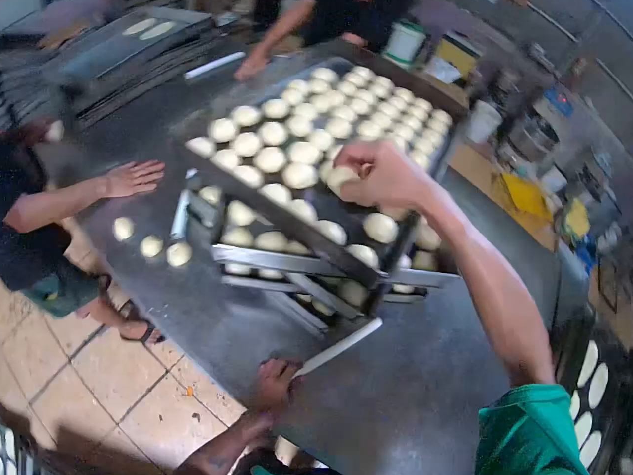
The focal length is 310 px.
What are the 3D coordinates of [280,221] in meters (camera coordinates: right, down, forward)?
(-0.053, -0.023, 0.442)

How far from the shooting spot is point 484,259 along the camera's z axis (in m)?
0.296

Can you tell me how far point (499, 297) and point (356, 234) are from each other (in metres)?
0.237

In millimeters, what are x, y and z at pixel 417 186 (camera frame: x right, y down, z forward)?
(111, -56, 322)

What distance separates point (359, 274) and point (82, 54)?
1.197 meters

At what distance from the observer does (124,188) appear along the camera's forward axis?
0.640 metres

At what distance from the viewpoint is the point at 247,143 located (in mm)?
506

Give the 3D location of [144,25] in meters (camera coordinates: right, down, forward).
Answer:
(-0.726, -0.895, 0.899)

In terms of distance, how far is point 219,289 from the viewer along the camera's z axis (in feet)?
1.987

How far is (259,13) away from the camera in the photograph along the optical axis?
206.8 centimetres

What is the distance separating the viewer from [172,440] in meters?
1.013

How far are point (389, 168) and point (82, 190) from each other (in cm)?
74.4

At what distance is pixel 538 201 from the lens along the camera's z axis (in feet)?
7.695

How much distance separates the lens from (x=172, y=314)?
0.562m

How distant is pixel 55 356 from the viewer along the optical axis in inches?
38.49
